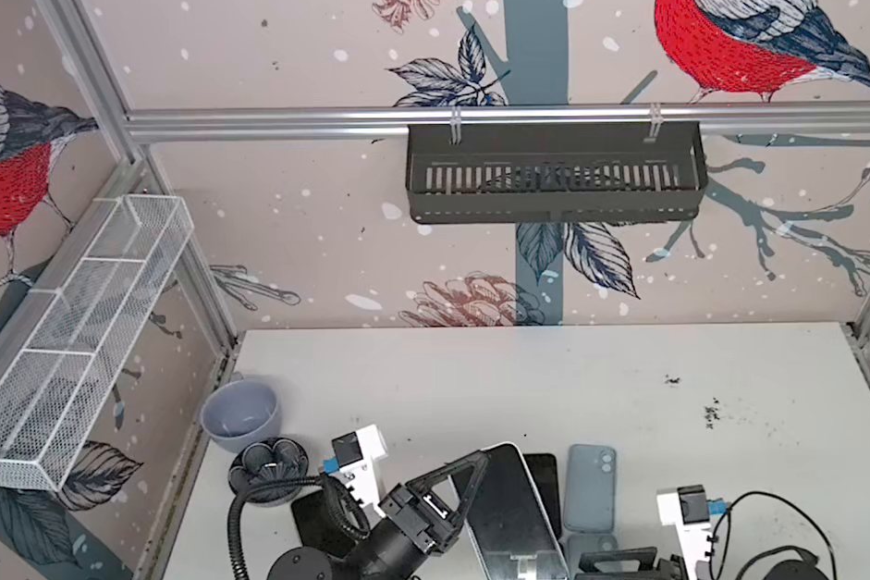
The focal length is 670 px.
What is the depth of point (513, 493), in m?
0.648
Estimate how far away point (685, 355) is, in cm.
122.5
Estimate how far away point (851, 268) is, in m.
1.204
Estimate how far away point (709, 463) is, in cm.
107.1
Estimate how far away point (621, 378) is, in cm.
118.5
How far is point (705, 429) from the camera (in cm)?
111.1
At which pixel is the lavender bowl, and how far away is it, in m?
(237, 413), 1.083 m
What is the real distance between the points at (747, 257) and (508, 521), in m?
0.778
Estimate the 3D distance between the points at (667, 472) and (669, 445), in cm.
5.8
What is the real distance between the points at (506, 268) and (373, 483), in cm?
65.5
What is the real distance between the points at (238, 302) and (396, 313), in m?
0.289
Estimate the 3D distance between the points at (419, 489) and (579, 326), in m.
0.718
